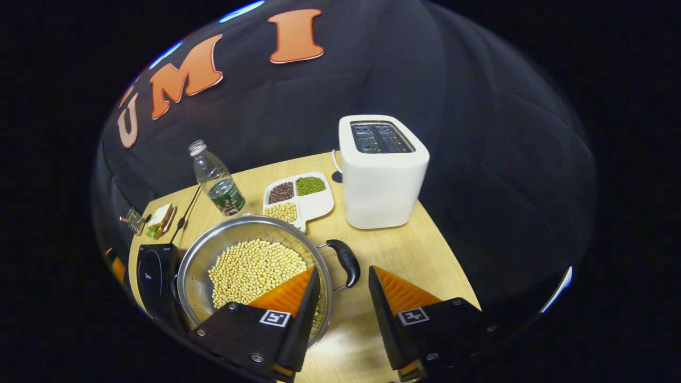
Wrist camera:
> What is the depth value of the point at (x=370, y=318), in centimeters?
Looks like 18.4 cm.
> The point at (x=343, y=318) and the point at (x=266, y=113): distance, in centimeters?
approx 63.0 cm
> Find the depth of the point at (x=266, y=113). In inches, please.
It's roughly 18.2 in from the lens.
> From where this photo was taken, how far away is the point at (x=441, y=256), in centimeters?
Somewhere near 24.5 cm.
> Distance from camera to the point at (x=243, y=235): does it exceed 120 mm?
yes
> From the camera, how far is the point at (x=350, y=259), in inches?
Looks like 8.7 in.
